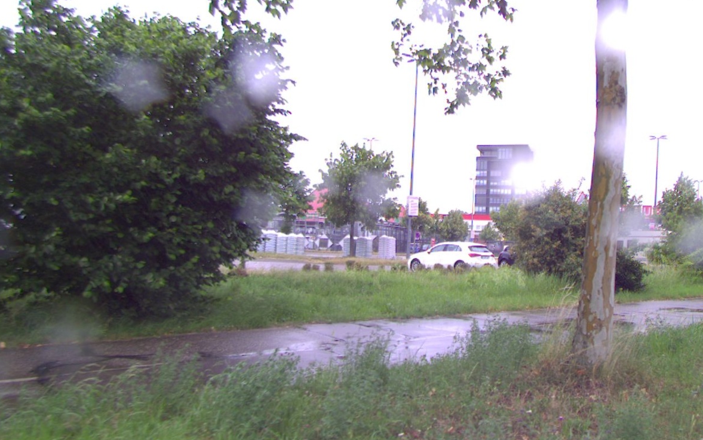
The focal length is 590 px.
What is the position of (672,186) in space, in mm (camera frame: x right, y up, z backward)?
(20629, 2129, -36000)

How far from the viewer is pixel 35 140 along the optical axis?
8498 millimetres

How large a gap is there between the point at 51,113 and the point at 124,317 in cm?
296

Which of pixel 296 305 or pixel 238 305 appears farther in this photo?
pixel 296 305

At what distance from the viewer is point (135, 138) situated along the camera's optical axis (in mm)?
9400

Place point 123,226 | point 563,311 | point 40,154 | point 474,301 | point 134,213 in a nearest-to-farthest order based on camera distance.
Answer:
point 563,311
point 40,154
point 134,213
point 123,226
point 474,301

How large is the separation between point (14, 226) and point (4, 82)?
2061 millimetres

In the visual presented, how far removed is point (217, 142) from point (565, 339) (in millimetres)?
5708

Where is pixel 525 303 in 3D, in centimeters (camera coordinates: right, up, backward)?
(413, -191, -1361)

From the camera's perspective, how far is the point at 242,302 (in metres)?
10.7

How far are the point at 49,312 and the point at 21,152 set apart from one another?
94.0 inches

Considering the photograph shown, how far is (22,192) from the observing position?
8744mm

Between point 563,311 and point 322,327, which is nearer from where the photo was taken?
point 563,311

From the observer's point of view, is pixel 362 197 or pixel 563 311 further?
pixel 362 197

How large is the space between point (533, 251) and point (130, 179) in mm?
12473

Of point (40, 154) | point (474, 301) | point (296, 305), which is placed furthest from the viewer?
point (474, 301)

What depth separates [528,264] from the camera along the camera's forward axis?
711 inches

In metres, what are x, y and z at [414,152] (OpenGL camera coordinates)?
(4.01, 4.08, -37.31)

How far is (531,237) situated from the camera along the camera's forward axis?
18.7m

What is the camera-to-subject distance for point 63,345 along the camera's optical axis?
815 centimetres

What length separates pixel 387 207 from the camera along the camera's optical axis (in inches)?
1504

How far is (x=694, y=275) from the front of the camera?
20810mm

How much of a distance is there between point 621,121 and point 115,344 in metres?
6.60
